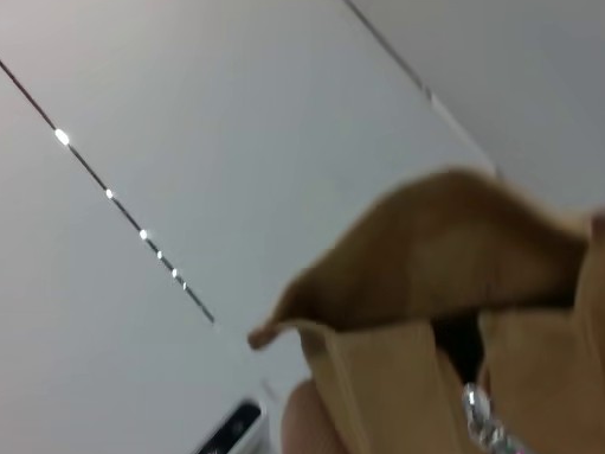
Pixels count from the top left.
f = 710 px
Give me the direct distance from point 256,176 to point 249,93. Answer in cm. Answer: Just about 11.5 cm.
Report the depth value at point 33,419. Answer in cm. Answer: The camera is 81.3 cm from point 33,419.
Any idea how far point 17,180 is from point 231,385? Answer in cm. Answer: The distance is about 36.1 cm.
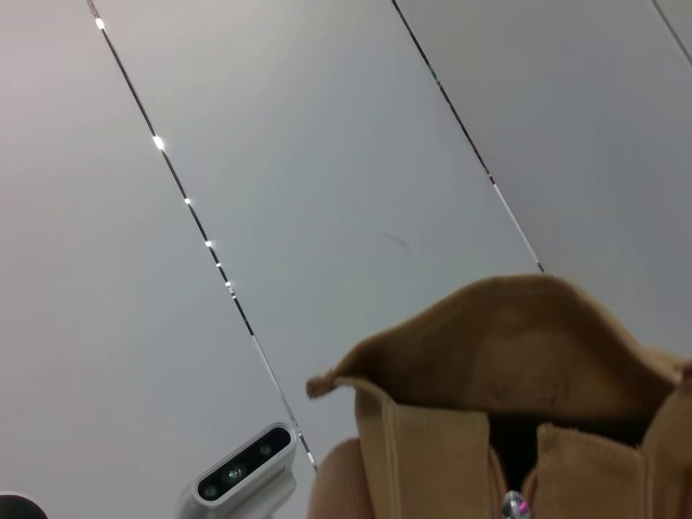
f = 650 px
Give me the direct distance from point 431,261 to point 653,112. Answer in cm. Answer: Just about 33.8 cm.
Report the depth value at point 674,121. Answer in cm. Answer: The camera is 73.7 cm from point 674,121.
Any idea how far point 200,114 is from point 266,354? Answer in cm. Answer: The distance is about 34.9 cm.
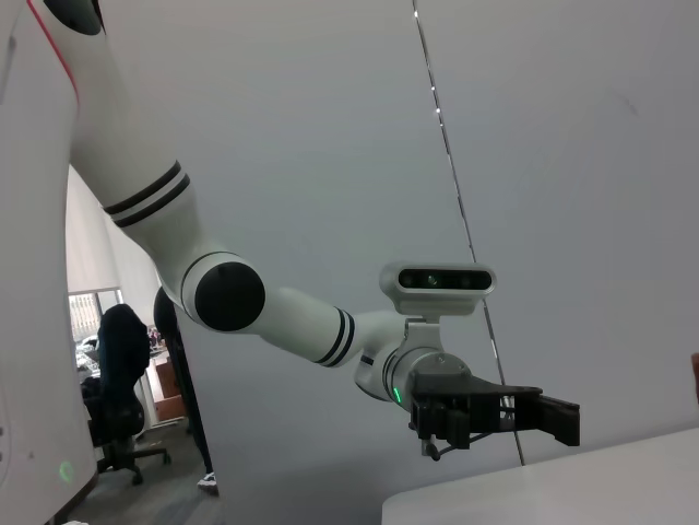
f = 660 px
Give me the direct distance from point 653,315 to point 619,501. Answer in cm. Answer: Just about 27.2 cm.
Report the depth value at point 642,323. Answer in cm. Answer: The camera is 88.4 cm from point 642,323.
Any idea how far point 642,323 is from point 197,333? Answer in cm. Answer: The distance is about 59.1 cm.
